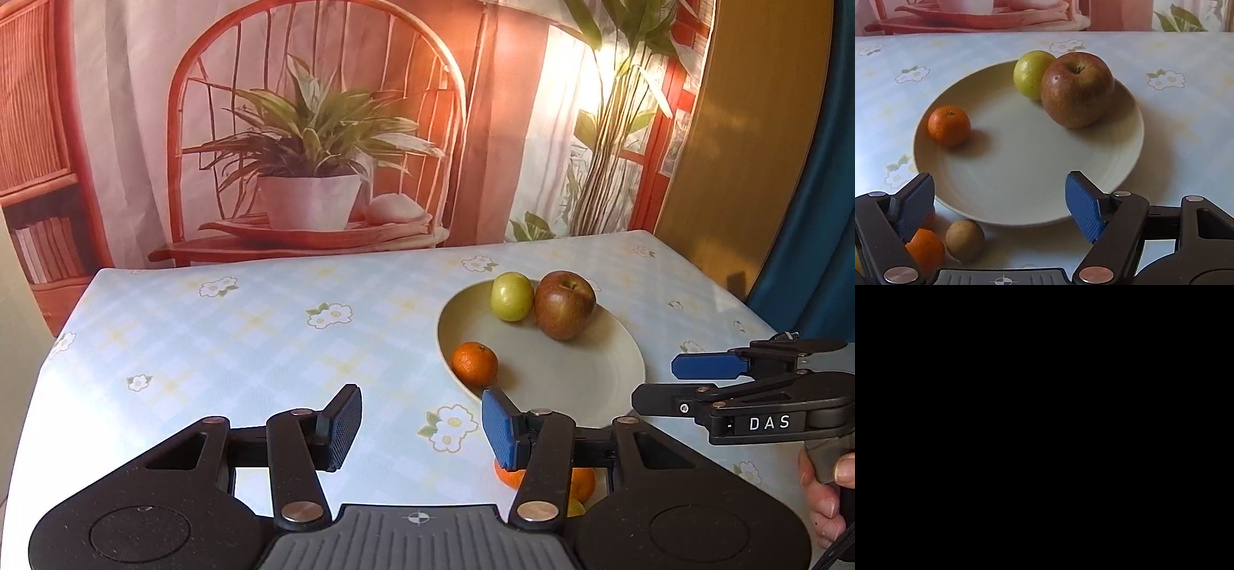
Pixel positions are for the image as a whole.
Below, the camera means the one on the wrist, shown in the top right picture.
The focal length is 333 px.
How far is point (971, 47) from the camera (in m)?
0.45
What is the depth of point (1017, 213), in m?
0.23
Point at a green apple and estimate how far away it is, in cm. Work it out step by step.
Position in the image: (1031, 74)
Edges: (1023, 94), (1039, 50)
Apparent size = √((1039 − 1023)² + (94 − 50)²) = 47 px
Actual size ≈ 4.5 cm
Distance = focal length × actual size ÷ apparent size = 333 × 4.5 ÷ 47 = 31.9 cm
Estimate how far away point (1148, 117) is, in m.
0.29
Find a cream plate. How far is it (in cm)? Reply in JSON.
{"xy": [1028, 181], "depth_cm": 25.8}
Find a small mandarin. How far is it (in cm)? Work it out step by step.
Position in the image: (949, 126)
Edges: (939, 107), (958, 146)
Apparent size = √((958 − 939)² + (146 − 107)²) = 43 px
Actual size ≈ 3.9 cm
Distance = focal length × actual size ÷ apparent size = 333 × 3.9 ÷ 43 = 30.2 cm
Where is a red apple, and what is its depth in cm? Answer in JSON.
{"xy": [1078, 90], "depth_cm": 25.9}
